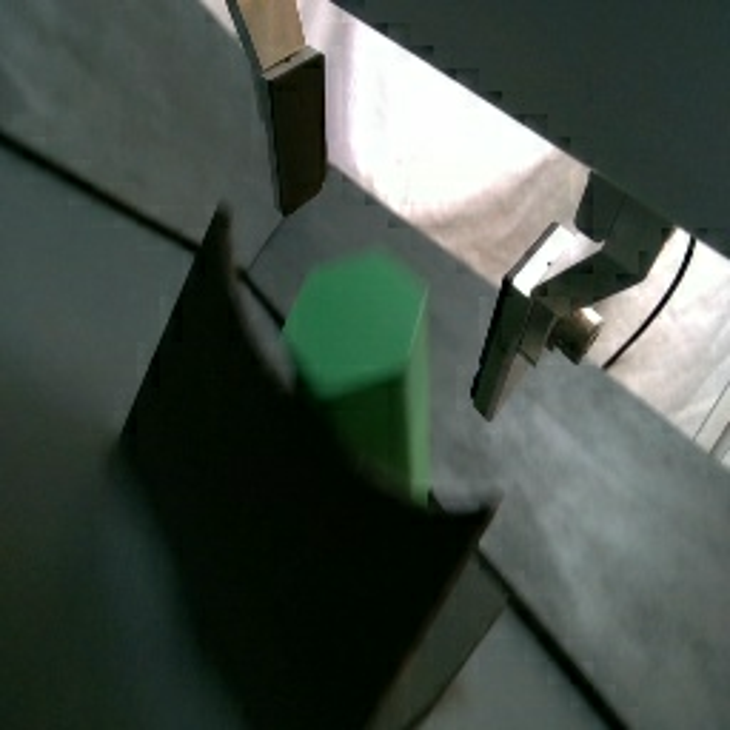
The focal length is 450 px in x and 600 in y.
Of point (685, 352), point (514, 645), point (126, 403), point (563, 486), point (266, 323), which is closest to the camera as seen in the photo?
point (126, 403)

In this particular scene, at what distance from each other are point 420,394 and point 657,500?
0.30 m

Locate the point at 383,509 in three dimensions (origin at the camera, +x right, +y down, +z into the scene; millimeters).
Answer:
(6, 25, 104)

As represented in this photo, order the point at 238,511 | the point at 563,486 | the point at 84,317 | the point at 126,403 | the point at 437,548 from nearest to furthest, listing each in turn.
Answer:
the point at 437,548
the point at 238,511
the point at 126,403
the point at 84,317
the point at 563,486

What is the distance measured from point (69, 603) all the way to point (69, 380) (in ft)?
0.28

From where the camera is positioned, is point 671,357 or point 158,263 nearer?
point 158,263

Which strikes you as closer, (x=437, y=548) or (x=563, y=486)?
(x=437, y=548)

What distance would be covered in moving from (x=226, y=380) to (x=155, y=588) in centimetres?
4.9

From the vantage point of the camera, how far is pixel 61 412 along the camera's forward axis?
15.5cm

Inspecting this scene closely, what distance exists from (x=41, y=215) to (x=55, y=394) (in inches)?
6.19

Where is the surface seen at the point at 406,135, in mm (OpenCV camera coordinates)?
(73, -257, 655)

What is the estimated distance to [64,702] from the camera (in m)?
0.09

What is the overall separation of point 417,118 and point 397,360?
61.0cm

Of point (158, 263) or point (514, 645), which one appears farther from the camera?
point (158, 263)

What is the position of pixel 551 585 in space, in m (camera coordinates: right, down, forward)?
(0.131, 0.110, 0.297)

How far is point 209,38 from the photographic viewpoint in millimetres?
468

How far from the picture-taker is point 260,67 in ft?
0.46

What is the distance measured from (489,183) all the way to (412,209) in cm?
10.5

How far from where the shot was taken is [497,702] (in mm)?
199

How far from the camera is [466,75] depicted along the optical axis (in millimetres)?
77

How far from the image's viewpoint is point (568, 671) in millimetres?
272

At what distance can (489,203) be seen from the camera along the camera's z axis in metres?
0.57

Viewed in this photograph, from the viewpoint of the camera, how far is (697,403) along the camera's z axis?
1.467 feet
